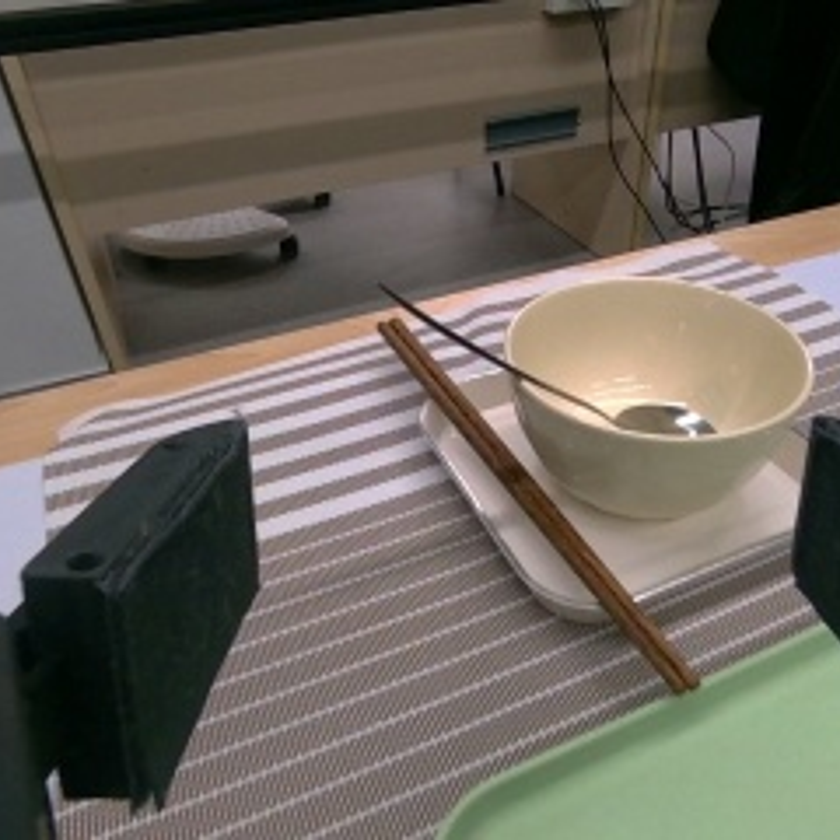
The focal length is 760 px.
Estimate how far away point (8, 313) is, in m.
1.28
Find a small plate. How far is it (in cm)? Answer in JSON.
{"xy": [656, 551], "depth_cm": 30.3}
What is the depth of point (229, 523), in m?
0.09
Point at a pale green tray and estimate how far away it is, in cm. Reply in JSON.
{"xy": [775, 757], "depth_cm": 23.6}
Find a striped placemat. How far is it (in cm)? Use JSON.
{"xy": [407, 677], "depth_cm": 26.5}
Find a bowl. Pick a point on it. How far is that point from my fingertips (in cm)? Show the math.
Where the fingertips would meet: at (514, 470), depth ~ 11.4 cm
Bowl: at (631, 341), depth ~ 35.6 cm
Forward = object depth - fingertip depth = 35.6 - 11.4 = 24.2 cm
Right of the fingertips ~ 7.6 cm
Down from the fingertips ~ -4.4 cm
Straight-line distance = sqrt(forward**2 + right**2 + down**2) = sqrt(24.2**2 + 7.6**2 + (-4.4)**2) = 25.7 cm
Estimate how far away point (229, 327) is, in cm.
164.0
